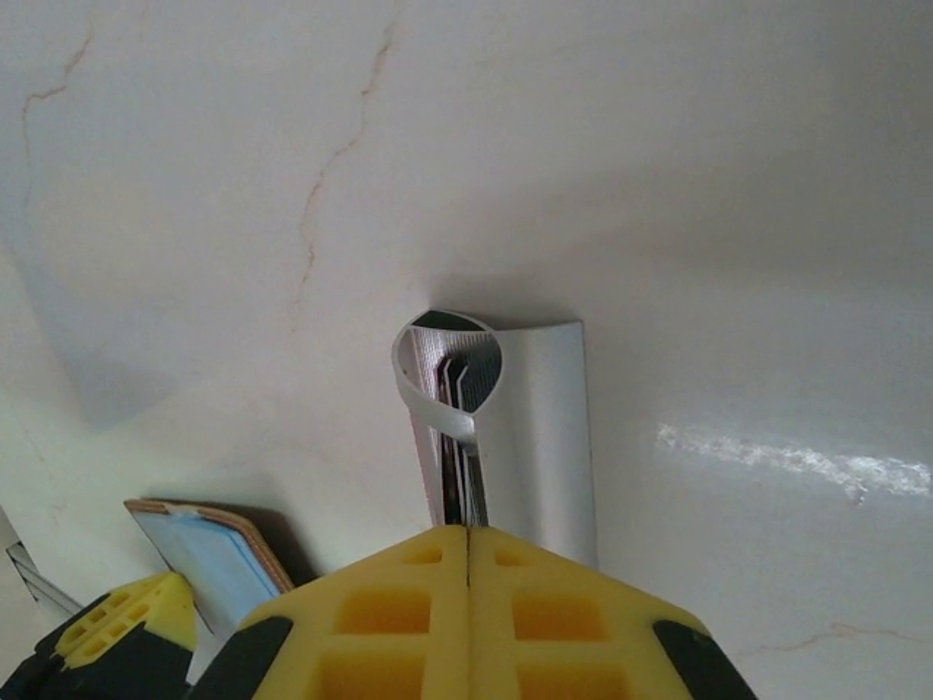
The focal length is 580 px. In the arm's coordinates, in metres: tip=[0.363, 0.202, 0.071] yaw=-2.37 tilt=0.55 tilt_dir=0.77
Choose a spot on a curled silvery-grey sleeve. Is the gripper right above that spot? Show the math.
Curled silvery-grey sleeve: at (543, 439)
Going straight down, the gripper lands at: (590, 408)
Offset right in the image ~ -0.008 m
Offset up in the image ~ -0.006 m
Image right, in the arm's axes = (cos(yaw), sin(yaw)) = (cos(-2.37), sin(-2.37)) = (-0.717, -0.697)
Image up, in the arm's axes = (-sin(yaw), cos(yaw)) = (0.697, -0.717)
Move = offset right * image right + offset up * image up = -0.008 * (-0.717, -0.697) + (-0.006) * (0.697, -0.717) = (0.002, 0.010) m
Target = tip + move = (0.363, 0.202) + (0.002, 0.010) = (0.365, 0.212) m
Length of the move = sqrt(0.002**2 + 0.010**2) = 0.010 m
Lined up (within 0.02 m)? 0.010 < 0.02, so yes
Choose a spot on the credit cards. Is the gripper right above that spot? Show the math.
Credit cards: at (464, 467)
Going straight down, the gripper lands at: (590, 408)
Offset right in the image ~ -0.017 m
Offset up in the image ~ -0.004 m
Image right, in the arm's axes = (cos(yaw), sin(yaw)) = (cos(-2.37), sin(-2.37)) = (-0.717, -0.697)
Image up, in the arm's axes = (-sin(yaw), cos(yaw)) = (0.697, -0.717)
Move = offset right * image right + offset up * image up = -0.017 * (-0.717, -0.697) + (-0.004) * (0.697, -0.717) = (0.009, 0.015) m
Target = tip + move = (0.363, 0.202) + (0.009, 0.015) = (0.372, 0.217) m
Length of the move = sqrt(0.009**2 + 0.015**2) = 0.017 m
Lined up (within 0.02 m)? 0.017 < 0.02, so yes
